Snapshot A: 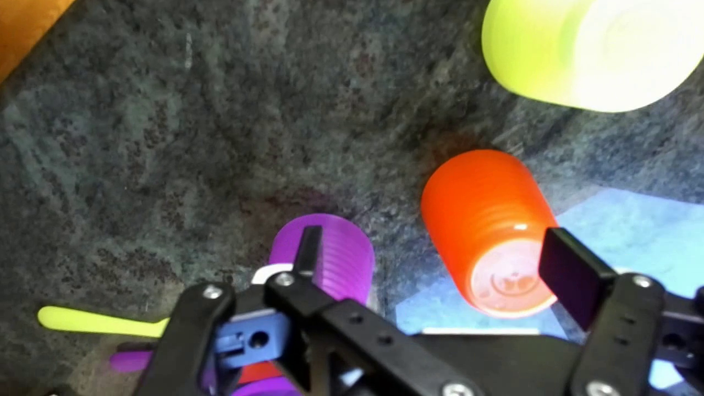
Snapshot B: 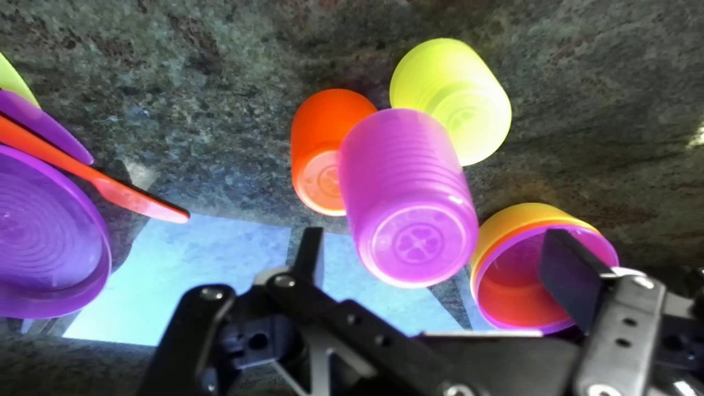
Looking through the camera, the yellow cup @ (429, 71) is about 0.256 m away.
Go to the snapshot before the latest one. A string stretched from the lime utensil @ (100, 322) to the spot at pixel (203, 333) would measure 0.300 m.
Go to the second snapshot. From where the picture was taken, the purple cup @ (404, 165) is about 0.176 m away.
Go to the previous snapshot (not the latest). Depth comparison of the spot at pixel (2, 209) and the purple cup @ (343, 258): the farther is the spot at pixel (2, 209).
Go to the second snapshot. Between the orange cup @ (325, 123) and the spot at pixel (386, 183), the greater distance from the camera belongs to the orange cup @ (325, 123).
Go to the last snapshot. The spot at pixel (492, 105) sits 0.237 m from the camera.
